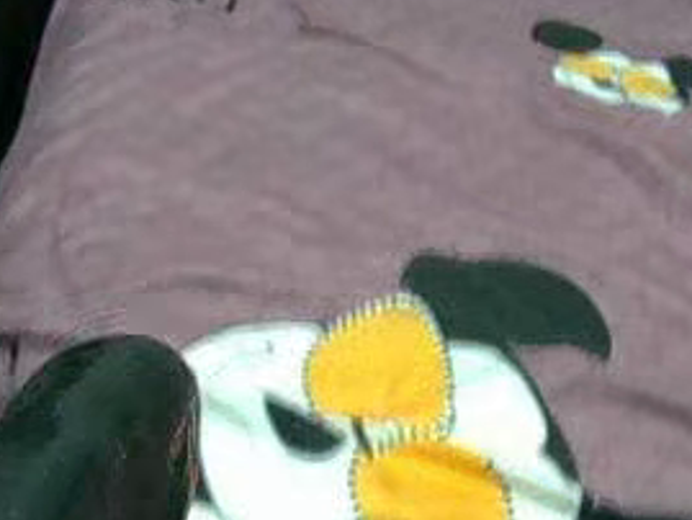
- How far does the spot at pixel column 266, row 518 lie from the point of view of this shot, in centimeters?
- The spot at pixel column 266, row 518 sits about 39.8 cm away.
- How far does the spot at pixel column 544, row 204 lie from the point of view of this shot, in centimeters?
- The spot at pixel column 544, row 204 sits about 58.4 cm away.
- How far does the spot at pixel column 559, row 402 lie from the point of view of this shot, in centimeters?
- The spot at pixel column 559, row 402 sits about 45.3 cm away.
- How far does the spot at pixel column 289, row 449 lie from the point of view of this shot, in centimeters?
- The spot at pixel column 289, row 449 sits about 42.5 cm away.
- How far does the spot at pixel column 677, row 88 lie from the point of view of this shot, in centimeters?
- The spot at pixel column 677, row 88 sits about 71.5 cm away.
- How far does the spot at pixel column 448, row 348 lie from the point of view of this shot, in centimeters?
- The spot at pixel column 448, row 348 sits about 47.8 cm away.
